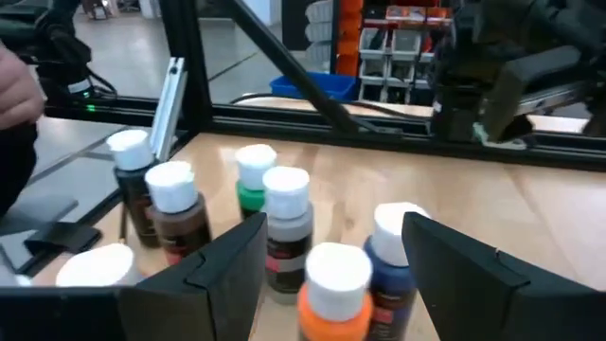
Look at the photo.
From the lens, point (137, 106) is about 0.501m away.
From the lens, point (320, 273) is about 0.123m away.
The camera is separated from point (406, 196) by 0.327m.
